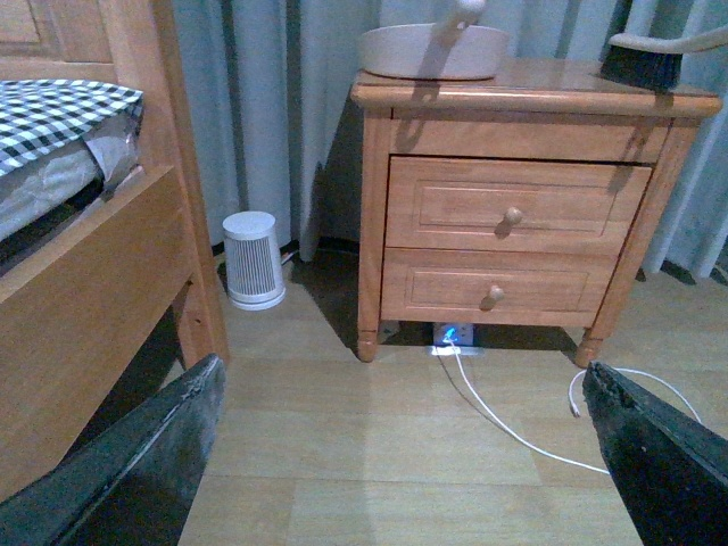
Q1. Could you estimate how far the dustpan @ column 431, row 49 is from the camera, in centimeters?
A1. 58.7

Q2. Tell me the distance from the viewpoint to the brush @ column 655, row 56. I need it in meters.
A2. 0.625

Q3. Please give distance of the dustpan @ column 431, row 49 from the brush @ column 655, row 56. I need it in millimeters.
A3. 320

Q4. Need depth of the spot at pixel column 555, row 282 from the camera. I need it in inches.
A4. 29.2

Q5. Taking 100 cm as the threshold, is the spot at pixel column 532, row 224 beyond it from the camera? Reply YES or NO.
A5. NO.

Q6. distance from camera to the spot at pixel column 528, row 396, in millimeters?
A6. 786

